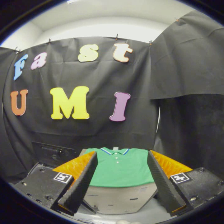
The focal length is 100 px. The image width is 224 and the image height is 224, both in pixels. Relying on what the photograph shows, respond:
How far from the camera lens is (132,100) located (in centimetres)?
86.3

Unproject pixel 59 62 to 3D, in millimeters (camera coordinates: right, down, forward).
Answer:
(-512, -520, 726)

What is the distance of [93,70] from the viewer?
78.4 centimetres

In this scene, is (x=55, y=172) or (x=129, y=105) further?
(x=129, y=105)

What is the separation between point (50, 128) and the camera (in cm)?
78.9

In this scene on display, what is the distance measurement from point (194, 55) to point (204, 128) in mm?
463

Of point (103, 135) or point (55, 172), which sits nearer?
point (55, 172)

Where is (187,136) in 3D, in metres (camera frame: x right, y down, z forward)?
(0.471, 0.179, 0.477)

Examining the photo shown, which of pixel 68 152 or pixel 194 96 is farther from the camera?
pixel 68 152

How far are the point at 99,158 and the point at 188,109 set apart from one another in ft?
1.968

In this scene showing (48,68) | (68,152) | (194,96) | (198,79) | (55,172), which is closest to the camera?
(55,172)

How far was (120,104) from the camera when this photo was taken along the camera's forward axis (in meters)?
0.852

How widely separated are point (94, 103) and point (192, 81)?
72.4 cm

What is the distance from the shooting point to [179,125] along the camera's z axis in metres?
0.561

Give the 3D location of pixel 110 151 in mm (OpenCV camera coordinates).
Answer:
(-14, 237, 493)

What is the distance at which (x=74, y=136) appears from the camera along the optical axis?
829 millimetres

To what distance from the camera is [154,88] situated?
2.427ft

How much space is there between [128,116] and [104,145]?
1.219 ft

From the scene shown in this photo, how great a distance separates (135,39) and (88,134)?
1.231 metres

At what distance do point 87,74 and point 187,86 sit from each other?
0.746 m

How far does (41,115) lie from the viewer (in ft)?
2.507

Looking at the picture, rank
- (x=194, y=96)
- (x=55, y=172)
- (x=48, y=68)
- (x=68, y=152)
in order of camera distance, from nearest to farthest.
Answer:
(x=55, y=172) < (x=194, y=96) < (x=68, y=152) < (x=48, y=68)

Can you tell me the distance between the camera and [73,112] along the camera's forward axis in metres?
0.801
